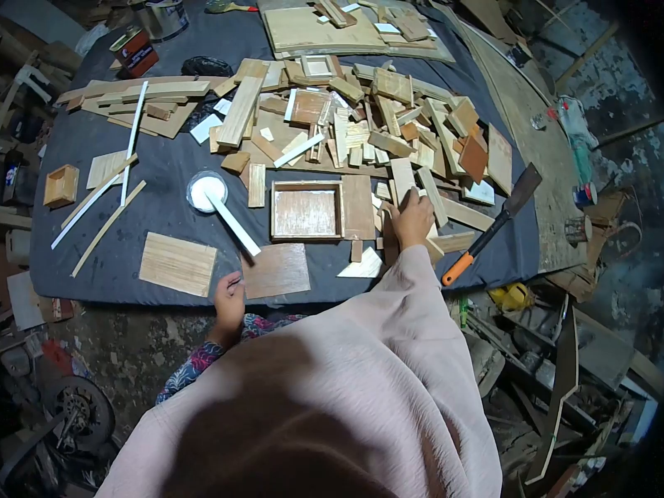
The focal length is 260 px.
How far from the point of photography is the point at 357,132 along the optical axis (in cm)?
56.2

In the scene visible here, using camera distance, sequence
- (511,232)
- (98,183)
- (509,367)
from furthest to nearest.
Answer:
(509,367) > (511,232) > (98,183)

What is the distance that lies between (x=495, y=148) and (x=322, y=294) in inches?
26.62

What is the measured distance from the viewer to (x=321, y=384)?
21.6 cm

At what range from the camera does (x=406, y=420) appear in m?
0.19

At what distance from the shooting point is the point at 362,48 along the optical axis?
61.6 centimetres

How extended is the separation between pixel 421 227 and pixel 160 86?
0.77m

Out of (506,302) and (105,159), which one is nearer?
(105,159)

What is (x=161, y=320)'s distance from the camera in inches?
46.49

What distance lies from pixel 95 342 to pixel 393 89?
81.77 inches

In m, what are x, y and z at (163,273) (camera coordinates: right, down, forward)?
(-0.388, 0.058, 0.495)

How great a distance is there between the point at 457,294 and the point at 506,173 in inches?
37.44

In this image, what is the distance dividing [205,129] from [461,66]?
0.93 meters

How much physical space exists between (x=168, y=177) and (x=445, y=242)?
0.71 metres

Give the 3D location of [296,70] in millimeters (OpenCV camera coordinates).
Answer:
(-76, -462, 538)

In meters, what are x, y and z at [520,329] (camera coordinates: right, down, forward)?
(1.212, 0.494, 1.226)

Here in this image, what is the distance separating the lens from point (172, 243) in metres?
0.50

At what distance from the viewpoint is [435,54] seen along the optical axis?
0.68 meters

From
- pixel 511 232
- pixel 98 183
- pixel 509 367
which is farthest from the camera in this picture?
pixel 509 367

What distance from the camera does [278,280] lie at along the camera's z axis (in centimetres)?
55.3

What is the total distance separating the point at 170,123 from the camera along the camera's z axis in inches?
20.78

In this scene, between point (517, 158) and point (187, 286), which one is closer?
point (187, 286)

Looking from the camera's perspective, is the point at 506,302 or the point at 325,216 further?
the point at 506,302
